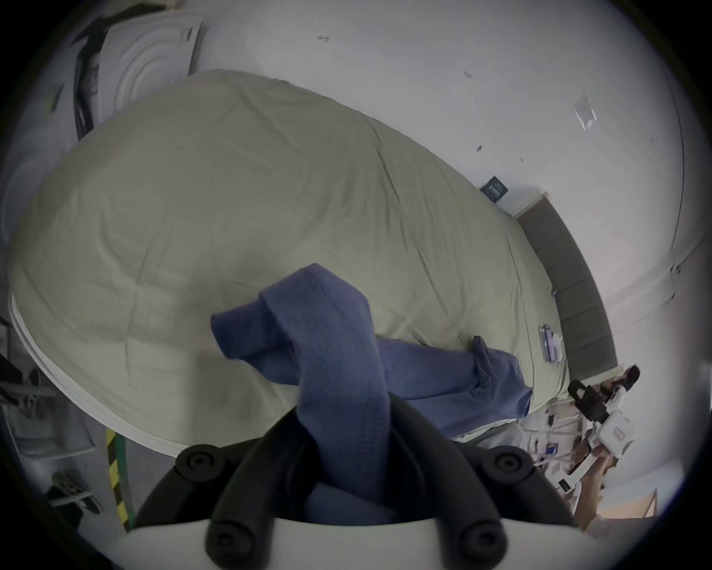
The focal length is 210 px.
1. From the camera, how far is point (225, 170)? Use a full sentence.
Point (225, 170) lies at roughly 279 mm from the camera.
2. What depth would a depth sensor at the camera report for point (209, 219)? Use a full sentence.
The camera sees point (209, 219) at a depth of 237 mm.
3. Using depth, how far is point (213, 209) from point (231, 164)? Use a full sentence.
In the real scene, point (213, 209) and point (231, 164) are separated by 113 mm, point to point.
